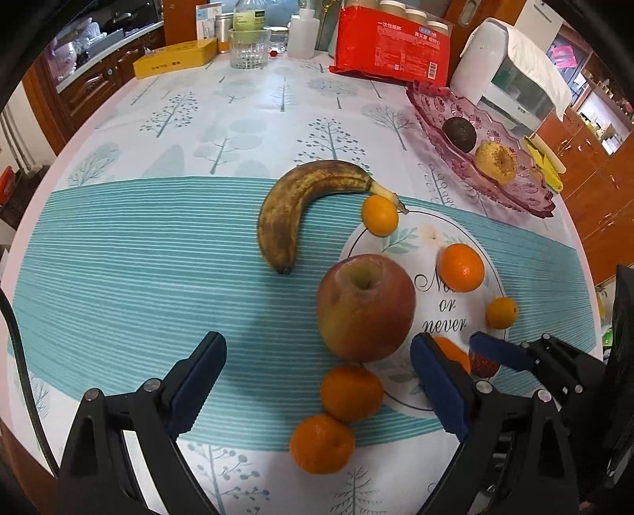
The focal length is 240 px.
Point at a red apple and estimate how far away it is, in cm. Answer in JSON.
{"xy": [366, 297], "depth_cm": 12.9}
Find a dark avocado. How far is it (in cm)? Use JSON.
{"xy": [459, 129], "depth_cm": 26.3}
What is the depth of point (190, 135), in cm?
23.4
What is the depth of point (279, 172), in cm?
22.6
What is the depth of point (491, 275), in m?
0.222
